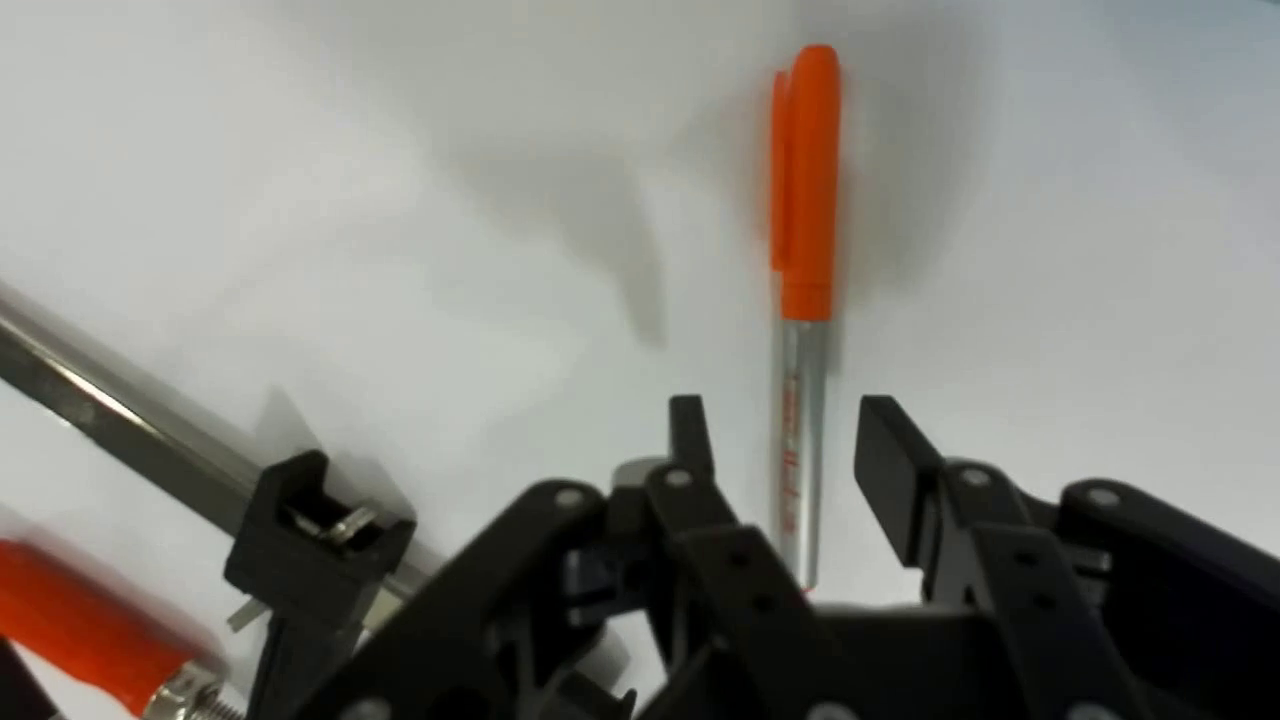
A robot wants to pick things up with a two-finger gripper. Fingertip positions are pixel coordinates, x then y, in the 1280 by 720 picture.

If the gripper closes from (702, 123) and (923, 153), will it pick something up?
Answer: Yes

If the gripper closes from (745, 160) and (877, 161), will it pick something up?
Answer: Yes

